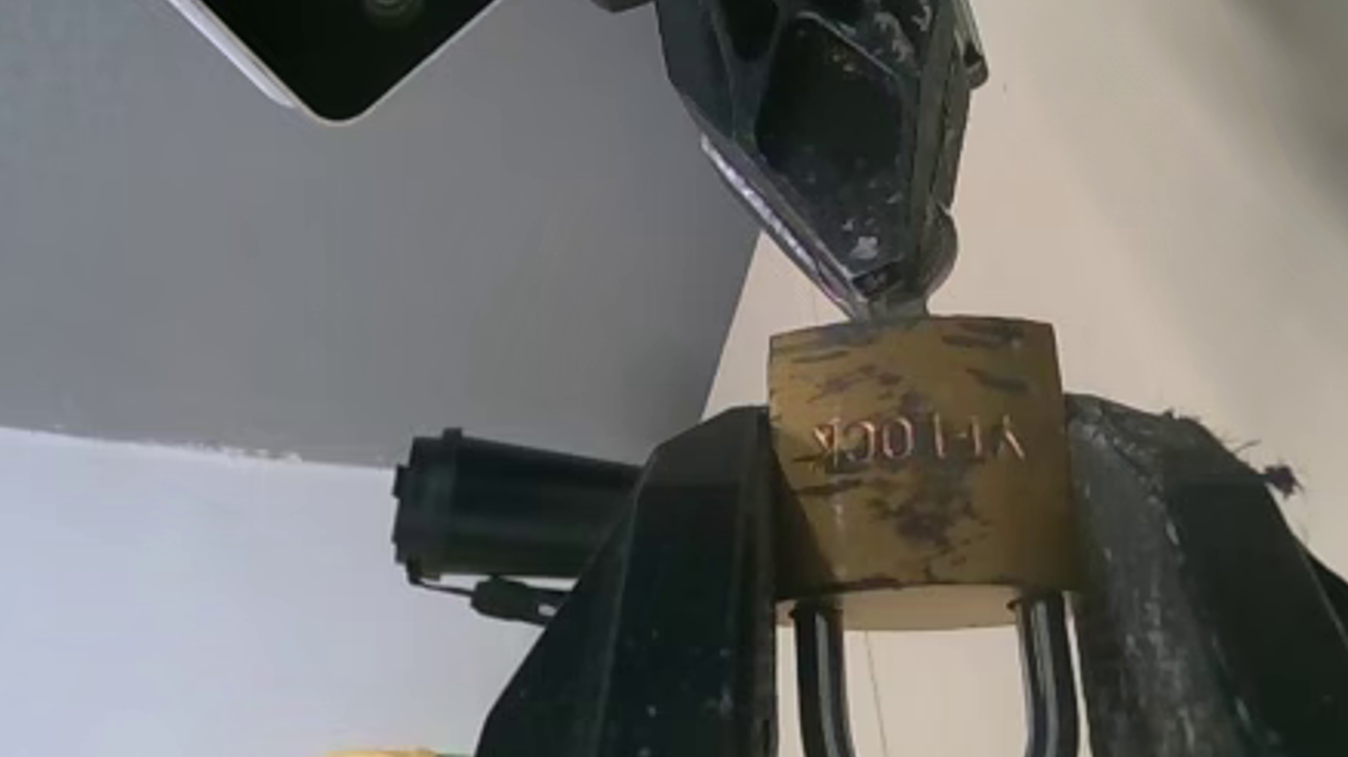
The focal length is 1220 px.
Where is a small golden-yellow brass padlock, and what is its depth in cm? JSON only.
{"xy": [924, 463], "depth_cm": 9.3}
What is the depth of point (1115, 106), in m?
0.313
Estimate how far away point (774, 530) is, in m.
0.093
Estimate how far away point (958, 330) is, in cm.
9.7
